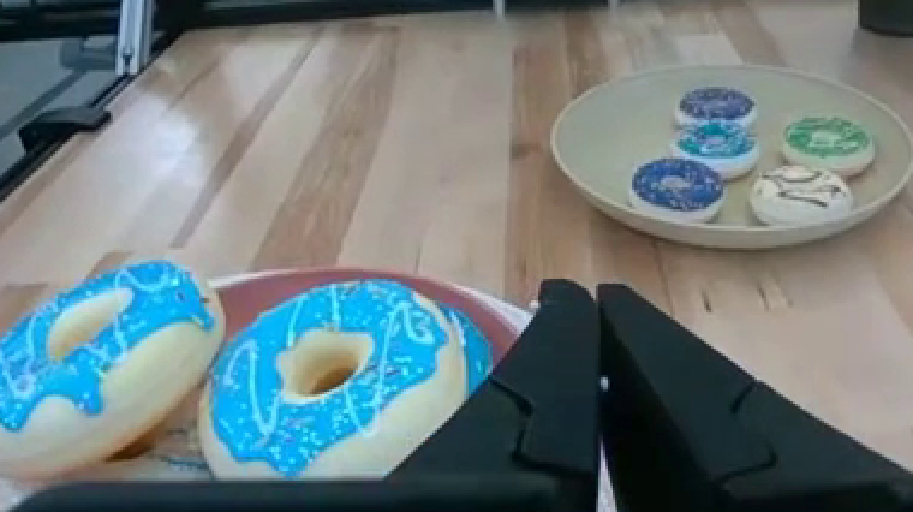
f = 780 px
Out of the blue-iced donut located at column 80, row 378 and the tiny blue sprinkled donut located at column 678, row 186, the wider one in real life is the blue-iced donut.
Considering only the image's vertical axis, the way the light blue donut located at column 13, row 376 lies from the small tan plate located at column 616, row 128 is down.
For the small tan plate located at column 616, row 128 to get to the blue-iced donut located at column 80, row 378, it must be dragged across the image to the left.
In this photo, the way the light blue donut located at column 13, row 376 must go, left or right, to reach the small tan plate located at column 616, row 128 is right.
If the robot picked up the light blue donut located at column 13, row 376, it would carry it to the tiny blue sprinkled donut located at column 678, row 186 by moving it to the right in the frame.
